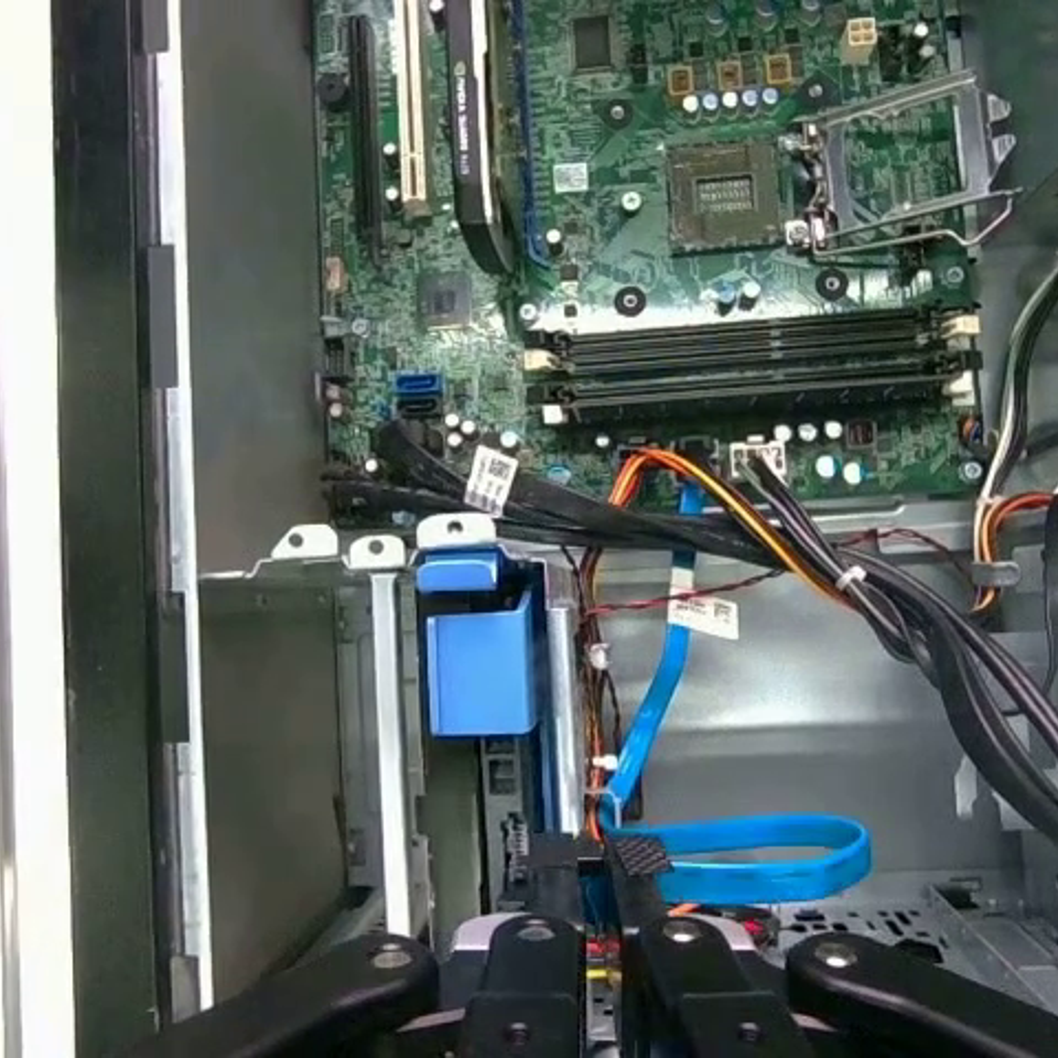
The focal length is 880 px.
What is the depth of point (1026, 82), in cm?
28.4
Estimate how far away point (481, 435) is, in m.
0.335
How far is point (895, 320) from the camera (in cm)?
31.5
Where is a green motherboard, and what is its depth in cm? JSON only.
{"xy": [646, 192], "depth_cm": 33.6}
